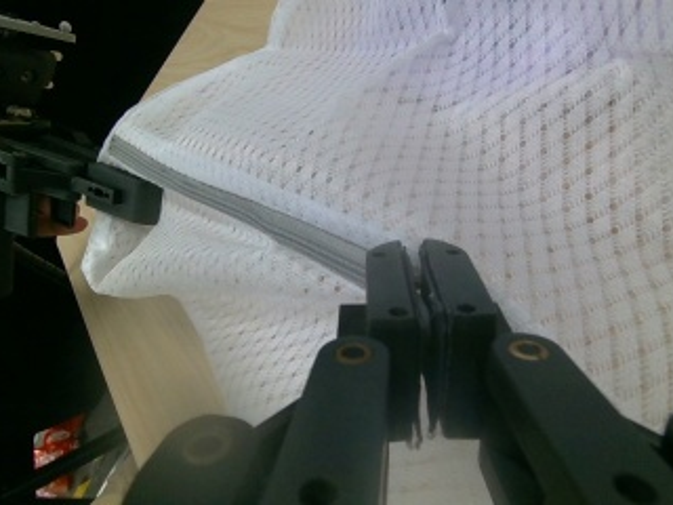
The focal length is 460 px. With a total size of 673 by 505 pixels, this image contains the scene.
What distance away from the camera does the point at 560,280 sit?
11.6 centimetres

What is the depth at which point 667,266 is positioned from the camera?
0.386 feet

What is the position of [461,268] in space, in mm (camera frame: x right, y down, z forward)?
(25, 3, 88)

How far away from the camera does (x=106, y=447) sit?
136.5 cm

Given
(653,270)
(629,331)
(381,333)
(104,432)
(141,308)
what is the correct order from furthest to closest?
(104,432) → (141,308) → (653,270) → (629,331) → (381,333)

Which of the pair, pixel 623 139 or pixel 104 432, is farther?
pixel 104 432

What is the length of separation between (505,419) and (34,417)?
1577mm

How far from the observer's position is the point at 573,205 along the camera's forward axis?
0.14 metres

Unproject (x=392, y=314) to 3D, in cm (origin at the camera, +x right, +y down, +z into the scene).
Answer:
(0.9, 1.0, 7.6)

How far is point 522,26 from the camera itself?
155 millimetres

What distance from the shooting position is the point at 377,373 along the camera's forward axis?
0.06 metres

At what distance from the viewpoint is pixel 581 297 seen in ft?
0.35

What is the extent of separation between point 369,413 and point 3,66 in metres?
0.27

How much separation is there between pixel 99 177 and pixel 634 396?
8.67 inches

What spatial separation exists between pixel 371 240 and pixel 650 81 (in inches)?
3.76

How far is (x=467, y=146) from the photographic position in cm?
15.9

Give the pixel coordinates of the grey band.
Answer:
(263, 221)

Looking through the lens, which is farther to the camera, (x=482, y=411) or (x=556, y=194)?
(x=556, y=194)
